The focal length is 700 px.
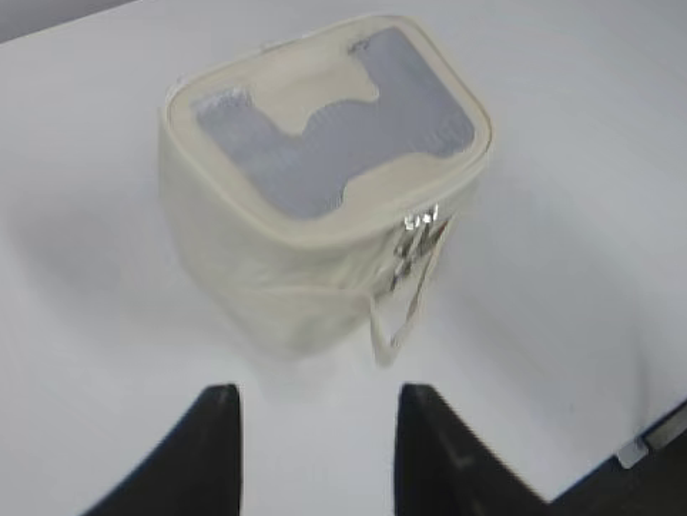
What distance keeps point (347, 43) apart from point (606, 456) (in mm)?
308

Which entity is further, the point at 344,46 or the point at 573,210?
the point at 573,210

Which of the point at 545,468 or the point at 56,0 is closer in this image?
the point at 545,468

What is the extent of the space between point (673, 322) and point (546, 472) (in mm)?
157

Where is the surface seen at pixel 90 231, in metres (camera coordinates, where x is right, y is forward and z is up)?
(-0.184, 0.501, 0.019)

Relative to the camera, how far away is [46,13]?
64.3 centimetres

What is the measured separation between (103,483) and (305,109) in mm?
250

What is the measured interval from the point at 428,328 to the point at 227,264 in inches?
6.98

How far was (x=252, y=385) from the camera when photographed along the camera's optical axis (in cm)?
45.4

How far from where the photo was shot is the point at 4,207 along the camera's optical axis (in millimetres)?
503

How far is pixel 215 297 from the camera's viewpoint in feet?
1.468

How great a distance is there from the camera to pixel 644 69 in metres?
0.668

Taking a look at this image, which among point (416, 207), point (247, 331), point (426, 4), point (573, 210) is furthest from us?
point (426, 4)

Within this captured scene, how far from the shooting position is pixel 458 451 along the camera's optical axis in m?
0.095

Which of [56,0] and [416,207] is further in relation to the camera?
[56,0]

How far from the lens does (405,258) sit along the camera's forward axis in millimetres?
427

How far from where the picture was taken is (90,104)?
1.853 ft

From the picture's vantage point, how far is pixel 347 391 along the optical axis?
46.1cm

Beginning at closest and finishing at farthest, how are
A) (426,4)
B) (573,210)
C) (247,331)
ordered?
(247,331)
(573,210)
(426,4)

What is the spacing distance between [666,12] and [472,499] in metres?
0.754

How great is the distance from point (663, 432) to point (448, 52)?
14.45 inches

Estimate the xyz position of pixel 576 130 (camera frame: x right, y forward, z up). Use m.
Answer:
(0.199, 0.614, 0.109)

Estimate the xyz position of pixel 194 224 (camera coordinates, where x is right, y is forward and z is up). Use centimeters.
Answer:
(-8.1, 37.5, 1.8)
